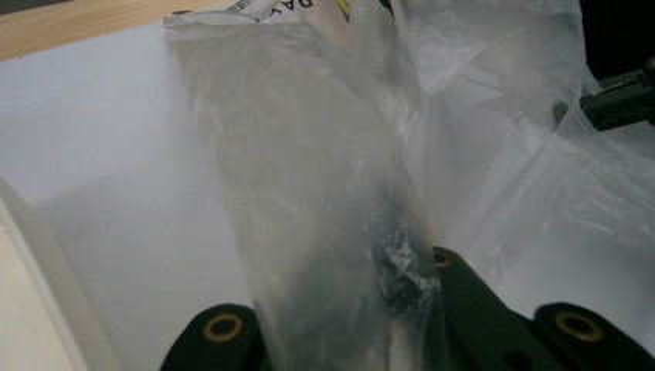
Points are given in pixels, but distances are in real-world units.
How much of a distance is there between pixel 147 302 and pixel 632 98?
27.8 cm

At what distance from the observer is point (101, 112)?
0.253 metres

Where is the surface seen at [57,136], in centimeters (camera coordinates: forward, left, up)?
(23.5, 19.1, 3.5)

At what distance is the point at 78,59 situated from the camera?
0.278m

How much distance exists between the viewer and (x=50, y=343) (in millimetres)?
167

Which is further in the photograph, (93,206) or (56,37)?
(56,37)

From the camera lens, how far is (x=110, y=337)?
0.574 feet

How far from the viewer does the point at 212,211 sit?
0.736 feet

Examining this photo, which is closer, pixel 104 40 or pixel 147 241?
pixel 147 241

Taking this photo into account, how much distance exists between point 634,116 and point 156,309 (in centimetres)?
27.5

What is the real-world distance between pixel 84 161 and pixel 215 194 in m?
0.092

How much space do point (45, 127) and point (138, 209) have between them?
10.0cm

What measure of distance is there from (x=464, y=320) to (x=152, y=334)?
179mm

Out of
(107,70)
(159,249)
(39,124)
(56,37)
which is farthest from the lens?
(56,37)

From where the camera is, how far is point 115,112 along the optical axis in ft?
0.836

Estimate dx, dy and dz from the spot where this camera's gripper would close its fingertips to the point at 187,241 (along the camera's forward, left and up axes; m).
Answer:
(0.097, 0.098, -0.028)

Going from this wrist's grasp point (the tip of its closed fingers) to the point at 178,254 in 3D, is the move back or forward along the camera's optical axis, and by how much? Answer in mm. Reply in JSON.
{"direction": "forward", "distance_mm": 92}

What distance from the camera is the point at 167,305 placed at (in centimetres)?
18.9

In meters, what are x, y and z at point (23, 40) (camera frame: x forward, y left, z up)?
(0.302, 0.275, 0.131)

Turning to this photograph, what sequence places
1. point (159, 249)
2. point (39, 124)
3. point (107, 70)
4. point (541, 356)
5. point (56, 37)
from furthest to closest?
point (56, 37) > point (107, 70) > point (39, 124) > point (159, 249) > point (541, 356)

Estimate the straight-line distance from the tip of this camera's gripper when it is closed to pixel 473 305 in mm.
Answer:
56

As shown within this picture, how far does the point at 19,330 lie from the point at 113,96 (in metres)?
0.172

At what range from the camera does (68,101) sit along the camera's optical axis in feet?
0.830

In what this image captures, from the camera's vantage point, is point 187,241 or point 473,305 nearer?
point 473,305

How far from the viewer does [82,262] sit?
193mm

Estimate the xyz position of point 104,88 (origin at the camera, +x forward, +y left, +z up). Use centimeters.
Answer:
(26.6, 17.9, 7.7)

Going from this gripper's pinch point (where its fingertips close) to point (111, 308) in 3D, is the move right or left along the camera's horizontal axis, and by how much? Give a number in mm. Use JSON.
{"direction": "left", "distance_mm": 128}
